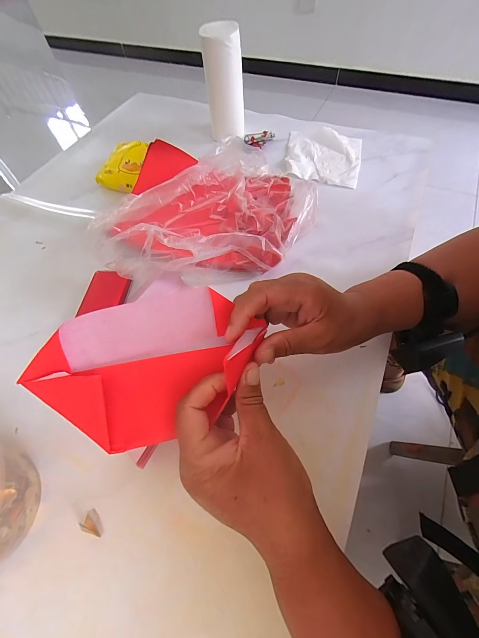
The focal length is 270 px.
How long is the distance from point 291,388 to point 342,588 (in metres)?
0.17

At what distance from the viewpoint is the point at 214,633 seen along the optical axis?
0.698 feet

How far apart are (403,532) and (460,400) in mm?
368

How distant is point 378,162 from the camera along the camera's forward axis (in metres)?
0.47

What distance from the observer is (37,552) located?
0.793 ft

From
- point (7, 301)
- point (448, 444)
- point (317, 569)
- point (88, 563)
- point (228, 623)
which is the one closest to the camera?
point (317, 569)

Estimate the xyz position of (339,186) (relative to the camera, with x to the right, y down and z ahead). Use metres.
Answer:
(0.163, -0.218, 0.447)

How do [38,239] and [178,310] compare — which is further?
[38,239]

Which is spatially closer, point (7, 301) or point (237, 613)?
point (237, 613)

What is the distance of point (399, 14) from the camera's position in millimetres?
608

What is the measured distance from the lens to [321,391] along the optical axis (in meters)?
0.30

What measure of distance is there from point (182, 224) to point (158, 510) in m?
0.32

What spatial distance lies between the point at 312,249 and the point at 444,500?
0.59 metres

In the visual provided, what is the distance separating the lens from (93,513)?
254mm

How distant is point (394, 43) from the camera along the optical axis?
721 mm

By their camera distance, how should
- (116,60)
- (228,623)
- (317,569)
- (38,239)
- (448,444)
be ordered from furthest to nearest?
(116,60)
(448,444)
(38,239)
(228,623)
(317,569)

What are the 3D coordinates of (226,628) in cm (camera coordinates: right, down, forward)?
(-1.0, 24.3, 21.4)

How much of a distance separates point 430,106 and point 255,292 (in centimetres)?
122.9

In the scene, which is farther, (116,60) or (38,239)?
(116,60)

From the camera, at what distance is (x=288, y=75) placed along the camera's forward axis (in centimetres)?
103.7

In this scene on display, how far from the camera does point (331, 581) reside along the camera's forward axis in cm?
15.4

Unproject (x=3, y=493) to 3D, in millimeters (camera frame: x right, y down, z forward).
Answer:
(-190, 140, 219)

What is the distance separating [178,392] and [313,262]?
27.0cm
